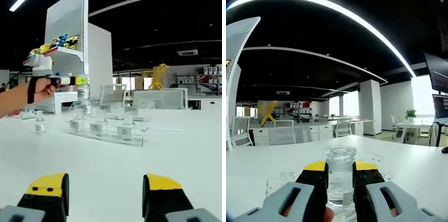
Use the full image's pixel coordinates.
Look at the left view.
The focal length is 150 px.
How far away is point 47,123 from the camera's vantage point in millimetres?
809

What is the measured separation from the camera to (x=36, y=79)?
1.425 ft

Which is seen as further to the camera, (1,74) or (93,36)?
(1,74)

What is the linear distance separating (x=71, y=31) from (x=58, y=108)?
83.1 cm

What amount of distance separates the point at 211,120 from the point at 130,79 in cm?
478.1

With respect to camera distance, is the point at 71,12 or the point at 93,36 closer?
the point at 71,12

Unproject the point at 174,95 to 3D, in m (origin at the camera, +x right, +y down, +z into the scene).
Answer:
(0.537, -0.126, 1.210)

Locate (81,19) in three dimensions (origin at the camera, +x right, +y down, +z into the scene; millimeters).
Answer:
(-279, -896, 1297)

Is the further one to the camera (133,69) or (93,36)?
(133,69)

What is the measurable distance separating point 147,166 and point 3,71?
268.62 inches

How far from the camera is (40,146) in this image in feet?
1.475

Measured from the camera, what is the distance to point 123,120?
497 mm

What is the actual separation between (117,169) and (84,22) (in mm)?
1433

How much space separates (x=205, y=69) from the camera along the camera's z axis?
4.912m

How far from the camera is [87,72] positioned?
1.391 meters

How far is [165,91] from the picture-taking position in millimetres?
1254

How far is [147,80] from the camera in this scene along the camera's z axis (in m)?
5.108

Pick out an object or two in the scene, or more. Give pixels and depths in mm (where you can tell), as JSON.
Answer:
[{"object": "clear reagent rack", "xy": [108, 127]}, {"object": "white table", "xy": [210, 159], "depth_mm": 299}]
